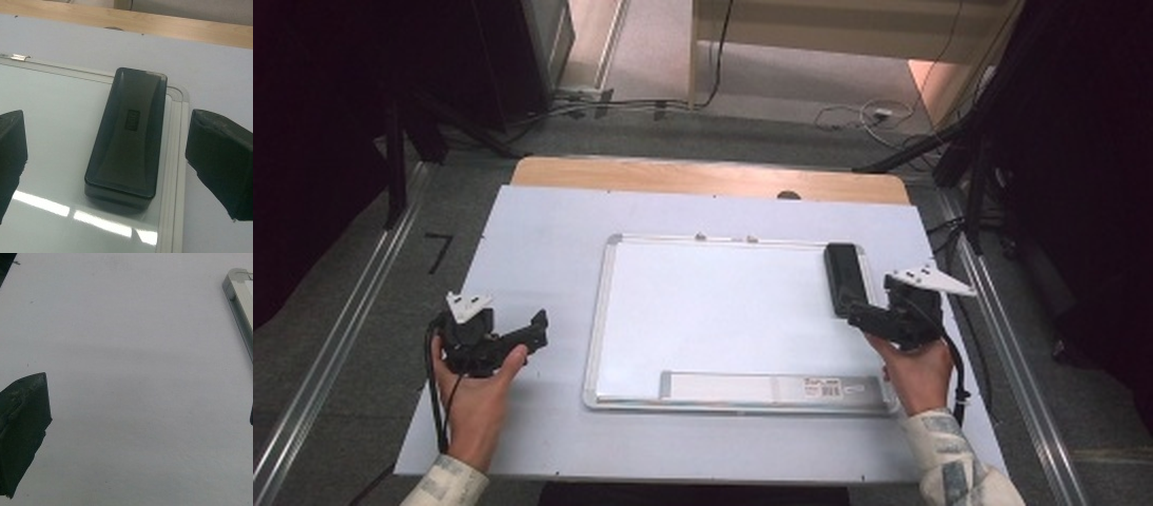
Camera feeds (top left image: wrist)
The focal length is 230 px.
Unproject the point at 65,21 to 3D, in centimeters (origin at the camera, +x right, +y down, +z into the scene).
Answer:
(-10.2, -17.7, 37.4)

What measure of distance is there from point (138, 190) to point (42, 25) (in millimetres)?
293

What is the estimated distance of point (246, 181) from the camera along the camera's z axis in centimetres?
7.9

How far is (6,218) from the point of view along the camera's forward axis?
0.163 meters

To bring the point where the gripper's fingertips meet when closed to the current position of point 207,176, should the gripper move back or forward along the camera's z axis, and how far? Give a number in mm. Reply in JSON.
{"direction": "back", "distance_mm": 18}

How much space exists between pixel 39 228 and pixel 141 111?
125 millimetres

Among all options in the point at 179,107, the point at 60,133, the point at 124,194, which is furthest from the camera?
the point at 179,107

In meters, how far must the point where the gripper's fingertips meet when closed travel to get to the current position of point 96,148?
0.067

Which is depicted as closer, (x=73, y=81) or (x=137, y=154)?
(x=137, y=154)

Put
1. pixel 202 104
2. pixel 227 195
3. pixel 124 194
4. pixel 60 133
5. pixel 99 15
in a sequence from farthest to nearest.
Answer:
pixel 99 15 > pixel 202 104 > pixel 60 133 > pixel 124 194 > pixel 227 195

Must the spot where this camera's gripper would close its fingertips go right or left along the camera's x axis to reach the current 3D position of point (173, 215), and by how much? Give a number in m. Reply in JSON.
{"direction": "right", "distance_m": 0.044}

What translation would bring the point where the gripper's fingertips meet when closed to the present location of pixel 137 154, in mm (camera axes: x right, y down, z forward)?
(17, 15, 66)

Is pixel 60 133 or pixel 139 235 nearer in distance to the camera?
pixel 139 235

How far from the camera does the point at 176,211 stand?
0.185 meters

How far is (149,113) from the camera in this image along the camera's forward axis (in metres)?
0.204

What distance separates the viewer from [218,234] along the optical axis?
0.608 feet

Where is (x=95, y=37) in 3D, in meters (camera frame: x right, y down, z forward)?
(-0.045, -0.129, 0.327)

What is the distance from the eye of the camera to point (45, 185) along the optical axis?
0.602 feet

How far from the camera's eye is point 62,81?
0.840 ft

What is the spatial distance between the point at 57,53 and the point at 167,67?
0.145m

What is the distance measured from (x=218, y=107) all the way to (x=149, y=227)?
0.159 metres

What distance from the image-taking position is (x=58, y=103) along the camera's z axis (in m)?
0.237

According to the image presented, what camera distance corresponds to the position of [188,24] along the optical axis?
1.328 feet

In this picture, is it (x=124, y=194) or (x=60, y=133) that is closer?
(x=124, y=194)

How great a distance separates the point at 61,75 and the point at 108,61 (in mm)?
67

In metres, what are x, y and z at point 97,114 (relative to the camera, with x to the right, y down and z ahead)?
(-0.030, -0.013, 0.235)
